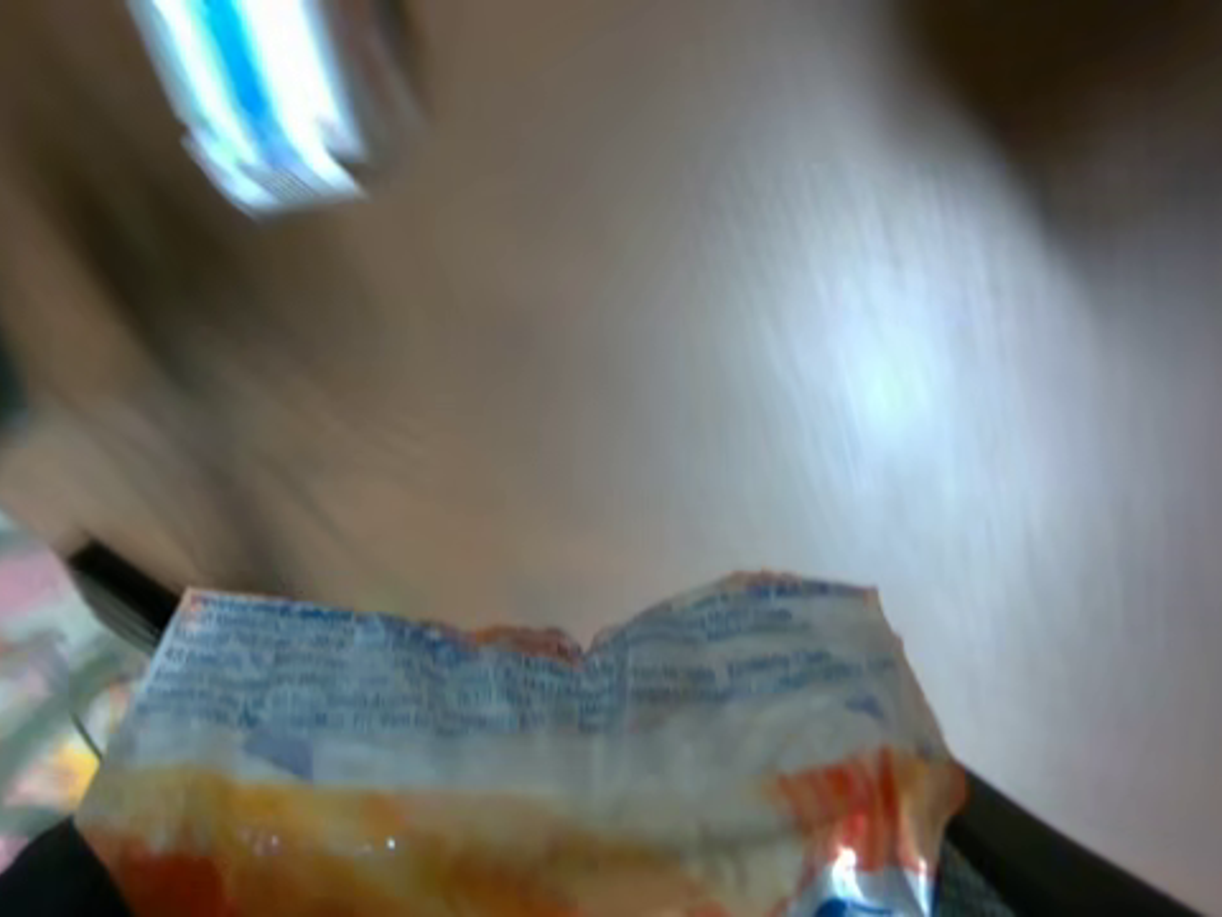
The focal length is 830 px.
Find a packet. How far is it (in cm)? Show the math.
Position in the image: (372, 762)
Opposite edges: (107, 752), (942, 742)
Apparent size = sqrt((942 - 107)^2 + (752 - 742)^2) = 835 px
Actual size: about 7.3 cm
Depth = focal length * actual size / apparent size = 830 * 7.3 / 835 = 7.3 cm
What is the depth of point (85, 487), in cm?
45.2
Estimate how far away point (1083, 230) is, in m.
0.117
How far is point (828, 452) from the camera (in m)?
0.166
